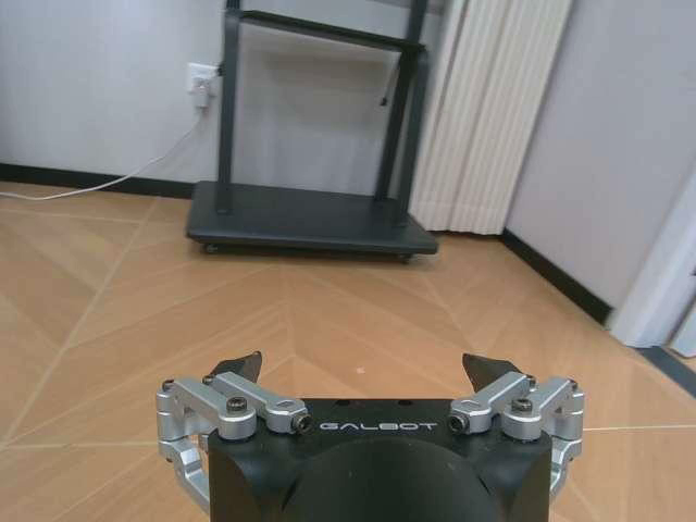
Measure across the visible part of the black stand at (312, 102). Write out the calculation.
Actual span ≈ 55.4 cm
Endpoints: (312, 22), (312, 248)
Span in the image = 248 - 22 = 226 px
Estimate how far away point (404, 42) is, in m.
1.095
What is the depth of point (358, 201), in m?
1.451
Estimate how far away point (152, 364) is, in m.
0.736
